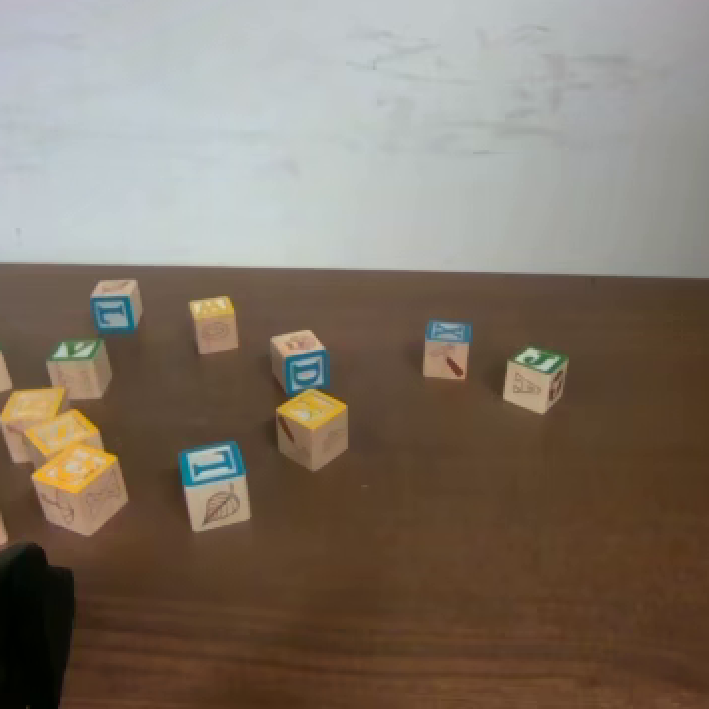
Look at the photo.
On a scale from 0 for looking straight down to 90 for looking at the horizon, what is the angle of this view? 60 degrees
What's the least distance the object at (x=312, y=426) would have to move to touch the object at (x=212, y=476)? 4 centimetres
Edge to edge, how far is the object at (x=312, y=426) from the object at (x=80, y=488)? 9 centimetres
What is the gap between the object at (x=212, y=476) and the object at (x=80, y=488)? 3 centimetres
